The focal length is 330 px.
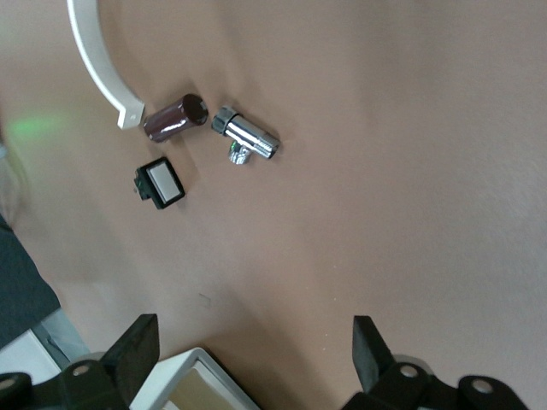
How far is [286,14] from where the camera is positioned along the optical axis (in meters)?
0.235

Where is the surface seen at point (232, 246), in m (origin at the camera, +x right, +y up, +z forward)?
(-0.050, -0.043, 0.381)

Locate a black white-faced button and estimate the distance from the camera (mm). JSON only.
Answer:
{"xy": [159, 184], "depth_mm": 353}

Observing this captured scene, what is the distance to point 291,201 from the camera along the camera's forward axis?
311 millimetres

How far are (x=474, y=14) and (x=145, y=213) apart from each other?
0.391m

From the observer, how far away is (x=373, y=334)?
13.0 cm

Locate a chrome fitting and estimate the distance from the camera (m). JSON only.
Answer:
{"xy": [249, 137], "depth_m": 0.278}

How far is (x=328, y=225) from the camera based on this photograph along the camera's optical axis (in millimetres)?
304

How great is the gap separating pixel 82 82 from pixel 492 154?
1.334 feet

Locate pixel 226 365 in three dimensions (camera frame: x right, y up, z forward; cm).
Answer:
(-7.7, -24.6, 51.8)

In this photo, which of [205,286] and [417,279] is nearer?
[417,279]

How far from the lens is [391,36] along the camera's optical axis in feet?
0.694

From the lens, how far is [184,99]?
0.946ft

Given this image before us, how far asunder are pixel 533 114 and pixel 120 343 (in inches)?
9.76

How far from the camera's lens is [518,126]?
0.663ft

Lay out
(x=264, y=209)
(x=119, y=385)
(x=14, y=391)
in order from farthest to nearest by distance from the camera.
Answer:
(x=264, y=209), (x=119, y=385), (x=14, y=391)

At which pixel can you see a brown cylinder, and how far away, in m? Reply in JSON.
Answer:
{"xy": [175, 117], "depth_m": 0.292}

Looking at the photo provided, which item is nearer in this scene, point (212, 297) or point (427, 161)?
point (427, 161)

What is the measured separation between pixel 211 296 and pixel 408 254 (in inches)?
10.80

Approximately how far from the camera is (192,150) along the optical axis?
1.117 feet
